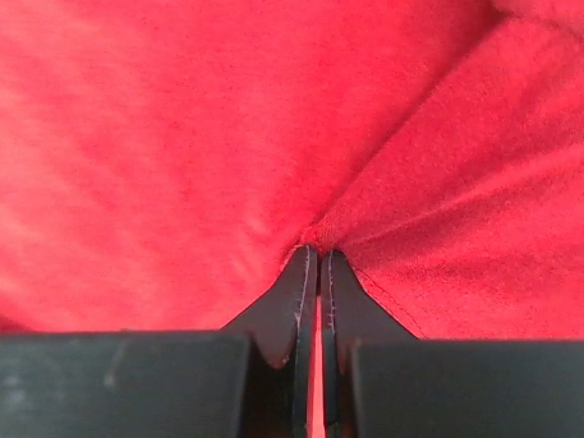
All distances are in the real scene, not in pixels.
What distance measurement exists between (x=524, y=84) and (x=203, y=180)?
3.94 inches

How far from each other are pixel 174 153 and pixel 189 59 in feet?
0.099

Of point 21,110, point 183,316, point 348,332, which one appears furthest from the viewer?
point 183,316

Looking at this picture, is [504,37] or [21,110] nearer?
[504,37]

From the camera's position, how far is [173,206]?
0.167 meters

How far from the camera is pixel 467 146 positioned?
141 mm

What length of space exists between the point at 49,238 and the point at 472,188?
0.141m

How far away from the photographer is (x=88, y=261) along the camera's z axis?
0.593 feet

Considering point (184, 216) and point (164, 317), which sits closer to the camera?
point (184, 216)

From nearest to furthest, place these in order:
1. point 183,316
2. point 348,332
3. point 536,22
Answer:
point 348,332 → point 536,22 → point 183,316

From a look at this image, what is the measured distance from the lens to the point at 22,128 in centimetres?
15.7

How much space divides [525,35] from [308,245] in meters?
0.085

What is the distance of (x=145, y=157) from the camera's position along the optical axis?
0.518 feet

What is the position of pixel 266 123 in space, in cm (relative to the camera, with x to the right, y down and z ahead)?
(-0.7, -2.9, 15.0)

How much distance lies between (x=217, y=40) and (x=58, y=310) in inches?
4.68

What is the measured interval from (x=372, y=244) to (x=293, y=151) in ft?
0.126

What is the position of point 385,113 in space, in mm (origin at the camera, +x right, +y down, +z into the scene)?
(28, -31, 145)

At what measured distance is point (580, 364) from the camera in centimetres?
3.3

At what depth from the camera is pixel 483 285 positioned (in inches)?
6.30

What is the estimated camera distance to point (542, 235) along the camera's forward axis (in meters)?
0.150

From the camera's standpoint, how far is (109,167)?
0.161 meters

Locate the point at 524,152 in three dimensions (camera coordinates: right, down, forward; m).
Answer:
(0.068, -0.019, 0.140)

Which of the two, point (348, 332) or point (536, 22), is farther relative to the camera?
point (536, 22)
